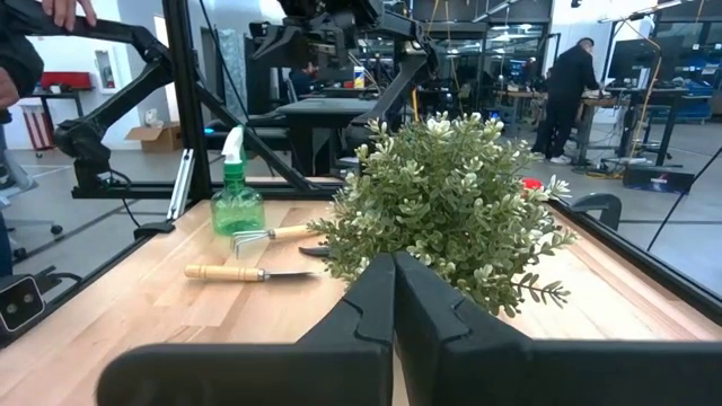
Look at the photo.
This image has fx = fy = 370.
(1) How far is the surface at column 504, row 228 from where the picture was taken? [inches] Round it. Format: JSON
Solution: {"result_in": 9}
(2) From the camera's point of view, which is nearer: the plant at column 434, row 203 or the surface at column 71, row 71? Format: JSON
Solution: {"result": "plant at column 434, row 203"}
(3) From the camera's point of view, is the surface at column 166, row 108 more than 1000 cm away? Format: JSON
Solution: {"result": false}
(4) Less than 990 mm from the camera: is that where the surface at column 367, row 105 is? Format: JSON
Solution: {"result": false}
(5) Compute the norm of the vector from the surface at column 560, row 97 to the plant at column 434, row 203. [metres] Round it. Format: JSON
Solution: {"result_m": 4.81}
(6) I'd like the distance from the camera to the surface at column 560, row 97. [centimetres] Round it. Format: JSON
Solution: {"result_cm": 426}
